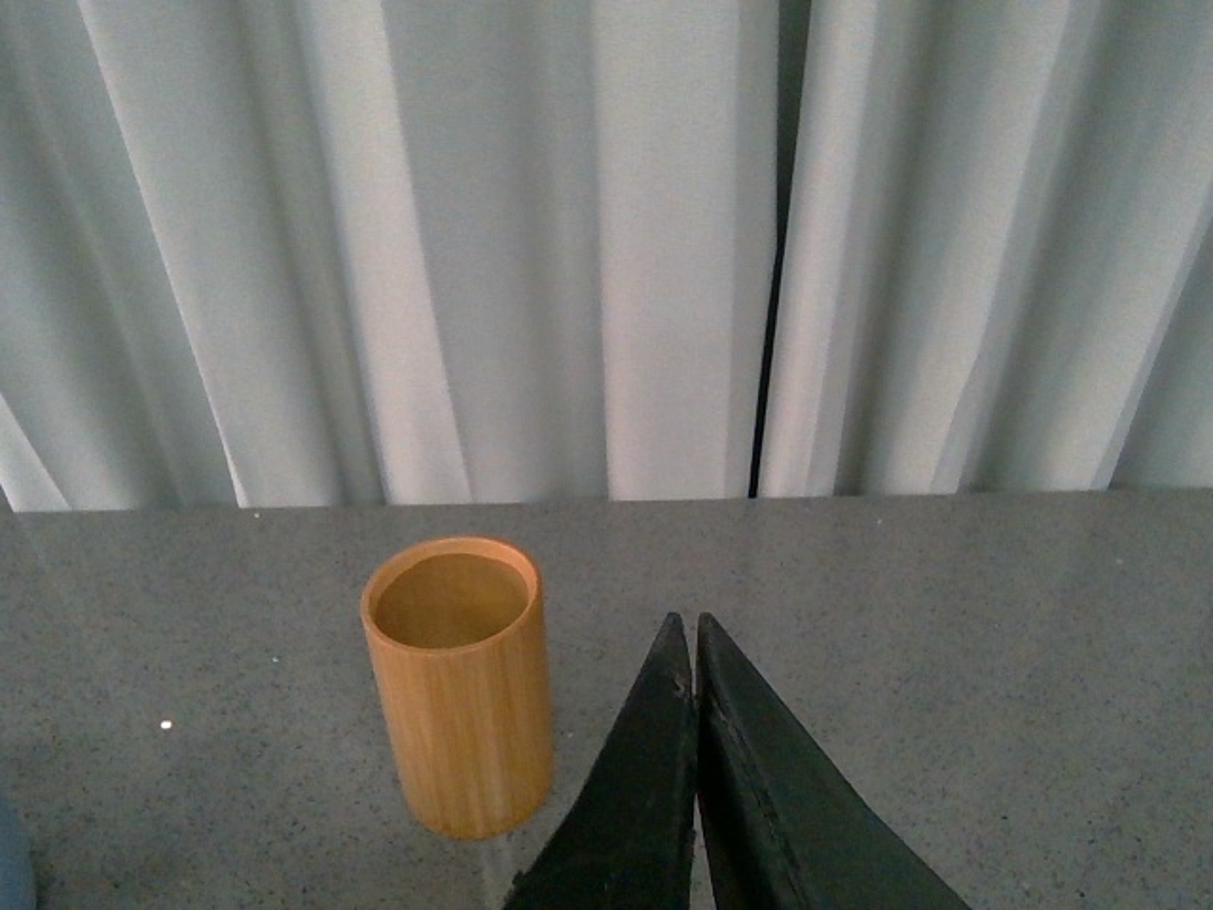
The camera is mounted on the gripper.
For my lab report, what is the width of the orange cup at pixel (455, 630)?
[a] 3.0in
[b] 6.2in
a

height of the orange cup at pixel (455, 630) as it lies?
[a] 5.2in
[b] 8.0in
a

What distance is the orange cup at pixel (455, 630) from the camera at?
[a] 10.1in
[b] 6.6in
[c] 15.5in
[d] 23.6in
c

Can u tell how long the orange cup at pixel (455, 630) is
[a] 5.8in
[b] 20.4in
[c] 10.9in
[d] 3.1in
a

